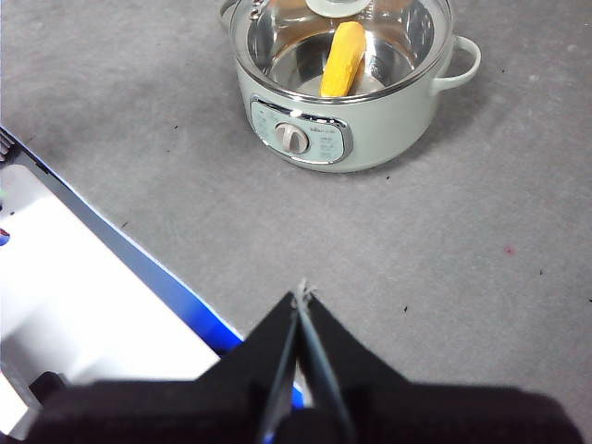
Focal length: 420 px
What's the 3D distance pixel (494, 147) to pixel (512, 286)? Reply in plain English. The distance from pixel (494, 147) to pixel (512, 286) is 17.9 cm.
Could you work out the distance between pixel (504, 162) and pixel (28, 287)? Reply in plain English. Going straight from pixel (504, 162) to pixel (28, 287) covers 57.3 cm.
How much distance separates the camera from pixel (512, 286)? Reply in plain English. Along the camera's viewing axis, pixel (512, 286) is 43.4 cm out.
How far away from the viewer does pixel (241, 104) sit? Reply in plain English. By my estimate, pixel (241, 104) is 57.9 cm from the camera.
